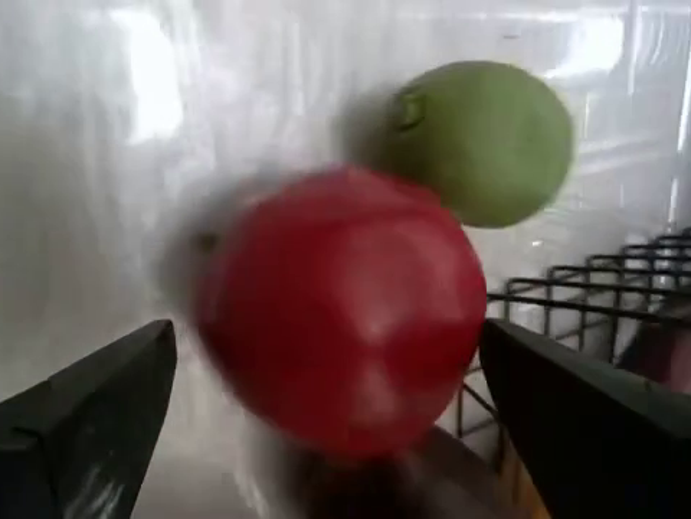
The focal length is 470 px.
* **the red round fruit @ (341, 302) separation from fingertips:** 2 cm
